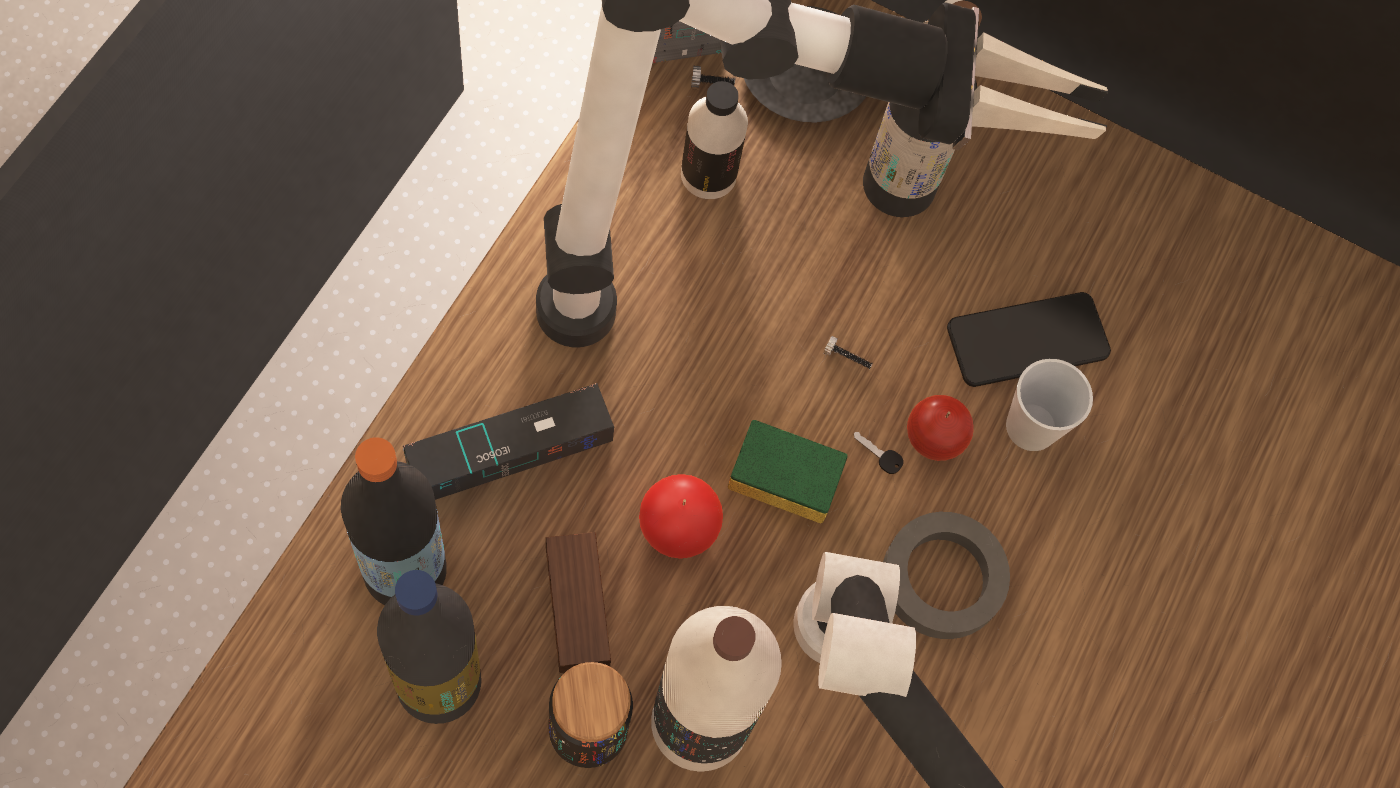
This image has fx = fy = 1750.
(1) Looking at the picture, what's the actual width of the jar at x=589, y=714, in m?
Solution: 0.07 meters
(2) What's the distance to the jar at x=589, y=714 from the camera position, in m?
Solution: 1.44 meters
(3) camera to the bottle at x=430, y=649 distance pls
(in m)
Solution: 1.35 meters
